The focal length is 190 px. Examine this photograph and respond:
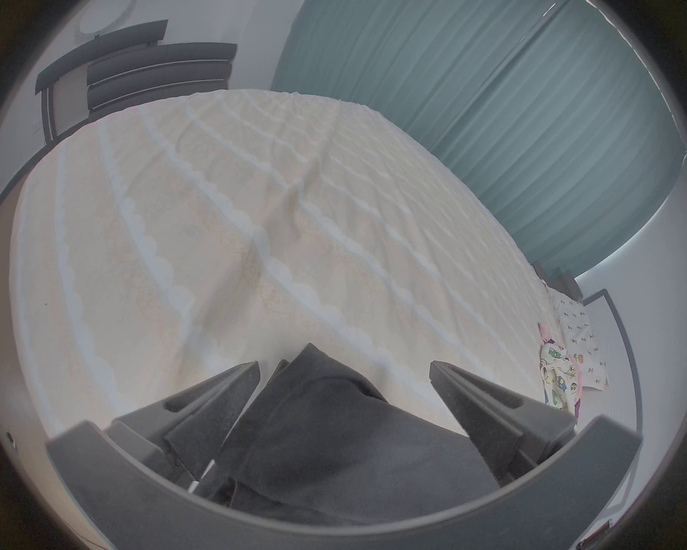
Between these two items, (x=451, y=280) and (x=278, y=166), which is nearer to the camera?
(x=278, y=166)

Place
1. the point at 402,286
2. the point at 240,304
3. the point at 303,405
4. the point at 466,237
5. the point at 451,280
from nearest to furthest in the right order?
the point at 303,405
the point at 240,304
the point at 402,286
the point at 451,280
the point at 466,237

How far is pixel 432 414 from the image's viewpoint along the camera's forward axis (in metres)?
0.136

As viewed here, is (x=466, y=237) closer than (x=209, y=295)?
No

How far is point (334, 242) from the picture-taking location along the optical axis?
7.03 inches

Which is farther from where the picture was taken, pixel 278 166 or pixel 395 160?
pixel 395 160

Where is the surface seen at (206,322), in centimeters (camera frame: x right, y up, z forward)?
(-8.3, -2.9, 9.7)

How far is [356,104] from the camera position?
2.369 feet

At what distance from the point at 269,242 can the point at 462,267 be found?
0.314m

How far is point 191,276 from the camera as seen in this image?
10.6 centimetres

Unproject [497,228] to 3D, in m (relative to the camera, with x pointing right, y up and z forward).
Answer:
(0.764, 0.229, 0.736)

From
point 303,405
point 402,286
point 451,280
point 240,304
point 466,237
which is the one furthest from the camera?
point 466,237

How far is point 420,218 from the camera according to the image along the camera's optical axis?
1.009 ft

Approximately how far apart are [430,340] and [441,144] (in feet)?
4.844

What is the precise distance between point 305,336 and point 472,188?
1.587 meters

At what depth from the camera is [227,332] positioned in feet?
0.340

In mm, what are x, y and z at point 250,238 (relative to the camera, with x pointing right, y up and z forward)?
(-70, 28, 132)

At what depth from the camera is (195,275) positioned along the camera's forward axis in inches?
4.23

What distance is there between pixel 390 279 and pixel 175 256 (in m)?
0.194

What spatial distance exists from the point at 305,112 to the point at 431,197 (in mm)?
371

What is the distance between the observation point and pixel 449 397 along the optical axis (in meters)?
0.069

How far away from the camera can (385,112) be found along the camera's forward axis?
43.66 inches

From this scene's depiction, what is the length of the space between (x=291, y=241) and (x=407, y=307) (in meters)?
0.130
